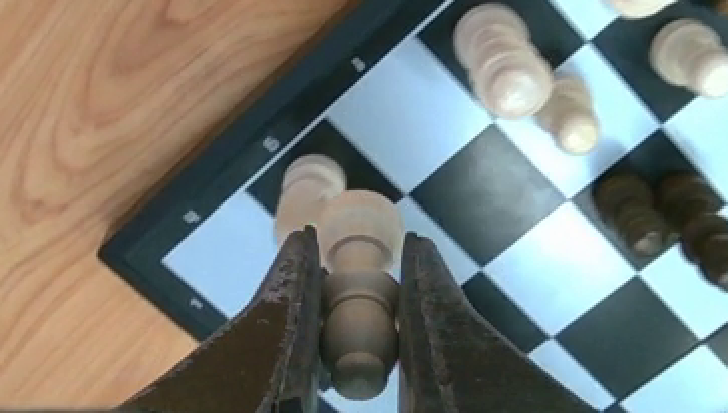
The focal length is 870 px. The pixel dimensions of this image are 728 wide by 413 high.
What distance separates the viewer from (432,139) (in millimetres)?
232

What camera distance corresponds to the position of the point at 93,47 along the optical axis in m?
0.239

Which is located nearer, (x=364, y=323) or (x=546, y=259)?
(x=364, y=323)

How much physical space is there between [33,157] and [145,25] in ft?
0.176

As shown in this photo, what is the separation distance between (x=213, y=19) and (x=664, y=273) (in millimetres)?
146

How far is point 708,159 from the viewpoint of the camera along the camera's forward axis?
0.767 feet

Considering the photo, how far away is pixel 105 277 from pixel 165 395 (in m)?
0.198

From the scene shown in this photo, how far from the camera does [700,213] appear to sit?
0.221m

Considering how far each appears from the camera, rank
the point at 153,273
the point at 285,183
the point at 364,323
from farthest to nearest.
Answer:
the point at 153,273 → the point at 285,183 → the point at 364,323

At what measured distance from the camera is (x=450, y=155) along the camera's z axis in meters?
0.234

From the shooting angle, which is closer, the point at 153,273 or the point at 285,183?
the point at 285,183

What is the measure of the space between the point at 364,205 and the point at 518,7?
0.289 ft

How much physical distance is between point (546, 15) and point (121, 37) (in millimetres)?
115

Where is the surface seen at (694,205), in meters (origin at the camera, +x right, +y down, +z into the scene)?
(0.085, 0.000, 0.223)

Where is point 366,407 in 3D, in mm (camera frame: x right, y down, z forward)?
(1, 61, 271)

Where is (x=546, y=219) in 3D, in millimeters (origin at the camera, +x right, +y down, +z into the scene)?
(51, 3, 242)

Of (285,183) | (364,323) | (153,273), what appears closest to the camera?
(364,323)

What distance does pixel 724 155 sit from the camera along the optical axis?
233 mm

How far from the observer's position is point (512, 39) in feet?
0.625

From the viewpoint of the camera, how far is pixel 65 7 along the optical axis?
23.4 cm

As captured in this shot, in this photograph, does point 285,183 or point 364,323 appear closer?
point 364,323

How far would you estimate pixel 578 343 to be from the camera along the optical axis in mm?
260
